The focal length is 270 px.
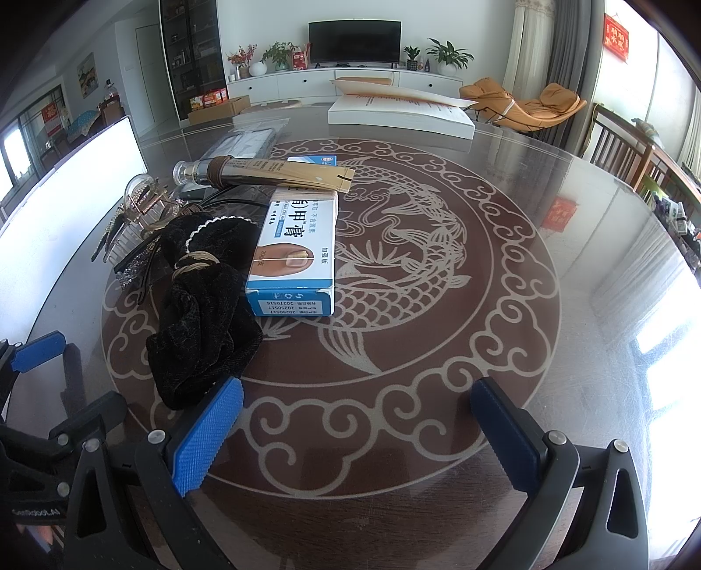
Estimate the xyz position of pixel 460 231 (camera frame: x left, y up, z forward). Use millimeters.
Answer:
(-76, 50, 180)

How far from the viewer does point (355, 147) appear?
266 mm

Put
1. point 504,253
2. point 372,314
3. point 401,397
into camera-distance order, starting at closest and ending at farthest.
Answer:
point 401,397
point 372,314
point 504,253

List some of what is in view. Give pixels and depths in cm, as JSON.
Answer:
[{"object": "medicine box", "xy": [298, 246], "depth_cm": 13.1}, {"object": "tube", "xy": [228, 171], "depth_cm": 15.6}, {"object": "table", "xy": [548, 246], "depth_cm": 17.6}, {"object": "black velvet scrunchie", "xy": [202, 307], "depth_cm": 9.8}]

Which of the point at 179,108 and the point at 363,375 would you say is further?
the point at 179,108

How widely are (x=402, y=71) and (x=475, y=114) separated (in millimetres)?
945

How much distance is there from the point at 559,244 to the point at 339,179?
0.188 meters

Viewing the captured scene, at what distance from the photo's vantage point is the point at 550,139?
1565mm

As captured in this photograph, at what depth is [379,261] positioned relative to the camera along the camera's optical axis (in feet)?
0.527

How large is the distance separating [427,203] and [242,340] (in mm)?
167

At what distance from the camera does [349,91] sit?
34.1cm

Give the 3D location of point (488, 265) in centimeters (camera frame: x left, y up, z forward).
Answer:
(-8.8, 2.3, 16.1)

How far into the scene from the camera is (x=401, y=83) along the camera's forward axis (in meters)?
1.916

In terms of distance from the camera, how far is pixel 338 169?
0.171 metres

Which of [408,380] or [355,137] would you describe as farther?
[355,137]

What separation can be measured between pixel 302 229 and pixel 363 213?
6.6 centimetres

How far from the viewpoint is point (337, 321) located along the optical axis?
0.136m

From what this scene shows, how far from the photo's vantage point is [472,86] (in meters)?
1.479
